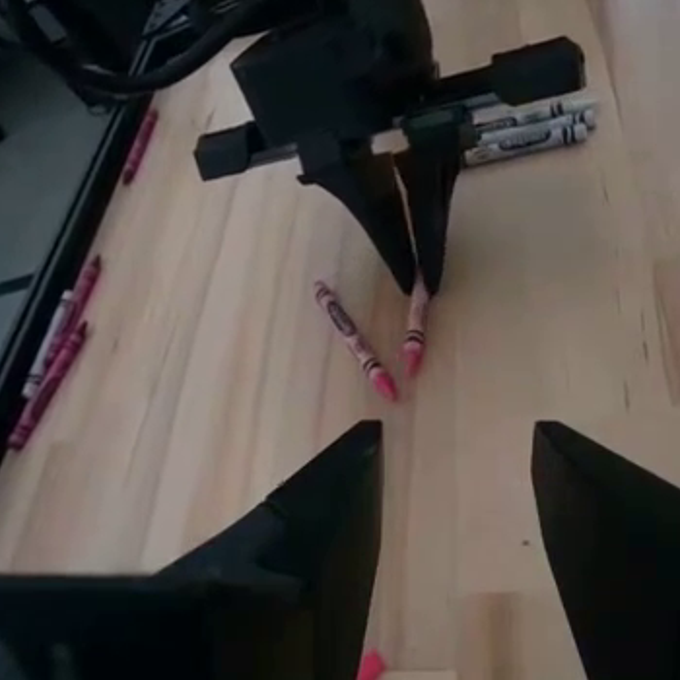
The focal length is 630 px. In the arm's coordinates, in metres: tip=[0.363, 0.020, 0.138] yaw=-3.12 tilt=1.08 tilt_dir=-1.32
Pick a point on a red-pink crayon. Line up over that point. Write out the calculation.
Red-pink crayon: at (375, 374)
Going straight down, the gripper lands at: (605, 644)
Gap right in the picture ≈ -0.082 m
Gap up in the picture ≈ 0.125 m
Picture right, in the arm's axes = (cos(yaw), sin(yaw)) = (cos(-3.12), sin(-3.12)) = (-1.000, -0.022)
Picture up, in the arm's axes = (-sin(yaw), cos(yaw)) = (0.022, -1.000)
Move = gap right × picture right + gap up × picture up = -0.082 × (-1.000, -0.022) + 0.125 × (0.022, -1.000) = (0.085, -0.123) m
Target = tip + move = (0.363, 0.020) + (0.085, -0.123) = (0.448, -0.103) m
Length of the move = √(0.085² + (-0.123)²) = 0.150 m
Lined up already (within 0.02 m)? 0.150 ≥ 0.02, so no
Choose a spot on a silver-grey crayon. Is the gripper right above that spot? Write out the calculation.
Silver-grey crayon: at (548, 140)
Going straight down, the gripper lands at: (605, 644)
Gap right in the picture ≈ 0.021 m (measured in the arm's xy plane; from this camera angle, the point appears left of the landing spot)
Gap up in the picture ≈ 0.244 m
Picture right, in the arm's axes = (cos(yaw), sin(yaw)) = (cos(-3.12), sin(-3.12)) = (-1.000, -0.022)
Picture up, in the arm's axes = (-sin(yaw), cos(yaw)) = (0.022, -1.000)
Move = gap right × picture right + gap up × picture up = 0.021 × (-1.000, -0.022) + 0.244 × (0.022, -1.000) = (-0.016, -0.244) m
Target = tip + move = (0.363, 0.020) + (-0.016, -0.244) = (0.347, -0.224) m
Length of the move = √((-0.016)² + (-0.244)²) = 0.245 m
Lined up (within 0.02 m)? 0.245 ≥ 0.02, so no
